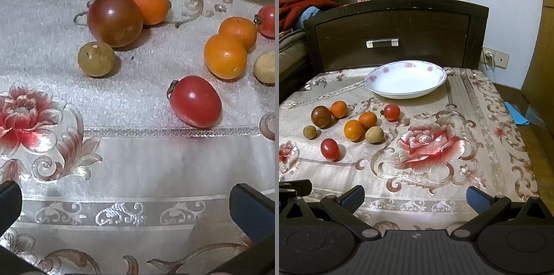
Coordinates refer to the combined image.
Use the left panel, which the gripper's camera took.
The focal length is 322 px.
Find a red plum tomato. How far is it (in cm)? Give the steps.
Position in the image: (195, 101)
Endpoints: (179, 79), (211, 127)
Apparent size = sqrt((211 - 179)**2 + (127 - 79)**2) = 58 px
Physical size ~ 3.7 cm
Depth = focal length * physical size / apparent size = 322 * 3.7 / 58 = 20.5 cm
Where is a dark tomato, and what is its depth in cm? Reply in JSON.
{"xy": [115, 19], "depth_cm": 21.9}
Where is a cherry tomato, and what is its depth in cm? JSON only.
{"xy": [273, 21], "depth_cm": 24.3}
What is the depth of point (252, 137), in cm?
20.1
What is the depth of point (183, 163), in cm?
19.1
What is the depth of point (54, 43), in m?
0.25
